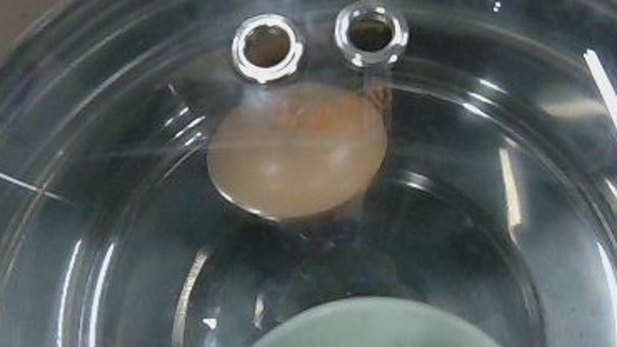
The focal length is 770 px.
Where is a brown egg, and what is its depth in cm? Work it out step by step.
Pixel: (300, 145)
Edge pixels: (209, 151), (384, 151)
Apparent size = 384 - 209 = 175 px
Real size ≈ 5.9 cm
Depth = focal length × real size / apparent size = 770 × 5.9 / 175 = 26.0 cm
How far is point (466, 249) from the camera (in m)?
0.278
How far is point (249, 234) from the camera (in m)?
0.278
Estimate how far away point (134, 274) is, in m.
0.265
